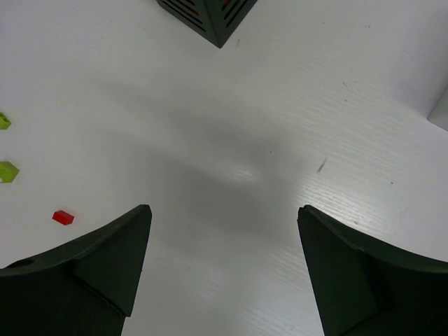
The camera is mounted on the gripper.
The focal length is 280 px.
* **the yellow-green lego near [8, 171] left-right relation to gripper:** Left.
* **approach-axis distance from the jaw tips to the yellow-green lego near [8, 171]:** 0.099 metres.
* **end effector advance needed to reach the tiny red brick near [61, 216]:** 0.063 metres.
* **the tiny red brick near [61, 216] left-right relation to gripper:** Left.
